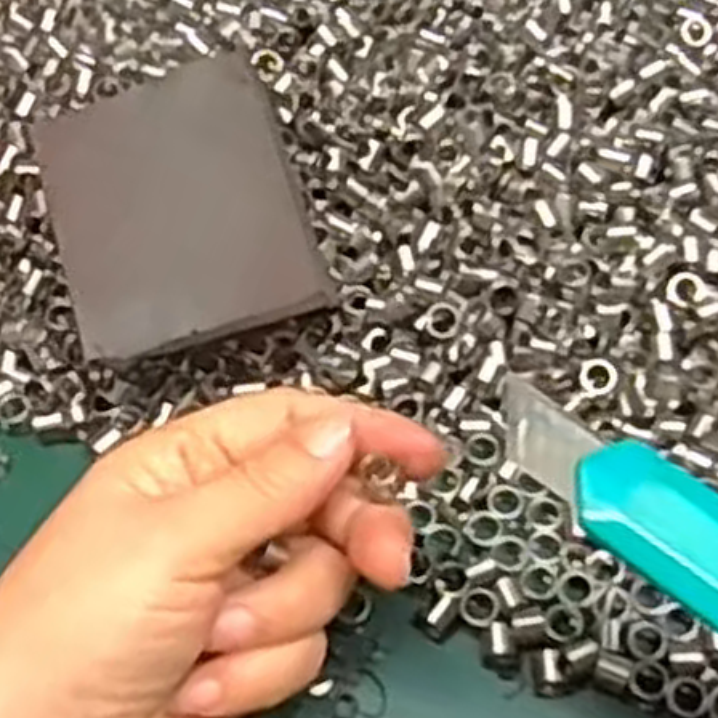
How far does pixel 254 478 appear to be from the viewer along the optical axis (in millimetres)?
283

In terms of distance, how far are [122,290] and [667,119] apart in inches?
6.94

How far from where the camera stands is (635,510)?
25.8 centimetres

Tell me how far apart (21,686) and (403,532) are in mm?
86

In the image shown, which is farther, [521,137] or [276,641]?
[521,137]

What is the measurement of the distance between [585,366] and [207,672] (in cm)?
14.1

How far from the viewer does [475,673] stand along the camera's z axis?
0.329 meters

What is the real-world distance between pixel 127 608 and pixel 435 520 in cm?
10.8

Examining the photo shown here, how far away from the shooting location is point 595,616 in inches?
12.82

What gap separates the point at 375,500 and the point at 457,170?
126mm

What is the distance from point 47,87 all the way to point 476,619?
0.228 meters

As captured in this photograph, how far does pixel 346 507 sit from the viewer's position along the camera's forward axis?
0.295m

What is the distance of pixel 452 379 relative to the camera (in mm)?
364

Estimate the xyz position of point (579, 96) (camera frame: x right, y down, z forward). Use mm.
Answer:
(70, -84, 386)

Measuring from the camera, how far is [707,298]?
0.363 m

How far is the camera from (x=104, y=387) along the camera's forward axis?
0.374 meters

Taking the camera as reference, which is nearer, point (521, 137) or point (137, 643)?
point (137, 643)

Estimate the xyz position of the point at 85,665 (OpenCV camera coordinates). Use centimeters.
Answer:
(-5.5, 6.1, 26.0)

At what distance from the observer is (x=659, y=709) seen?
0.317 m

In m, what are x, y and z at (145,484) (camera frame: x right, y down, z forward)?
(-0.048, 0.028, 0.286)
